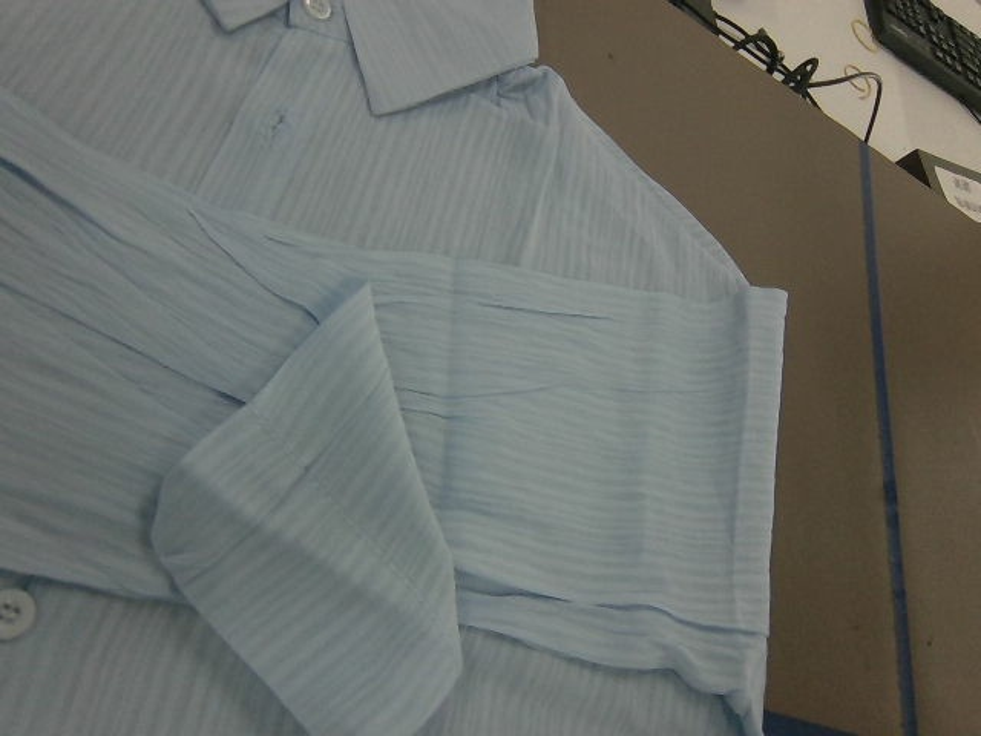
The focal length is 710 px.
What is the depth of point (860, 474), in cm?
38.1
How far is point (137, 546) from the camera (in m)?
0.204
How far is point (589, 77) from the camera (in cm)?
39.0
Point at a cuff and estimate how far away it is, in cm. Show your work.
Pixel: (298, 535)
Edges: (172, 574), (426, 498)
Apparent size = sqrt((426 - 172)^2 + (574 - 498)^2) = 265 px
True size: about 7.9 cm
Depth = focal length * true size / apparent size = 710 * 7.9 / 265 = 21.2 cm
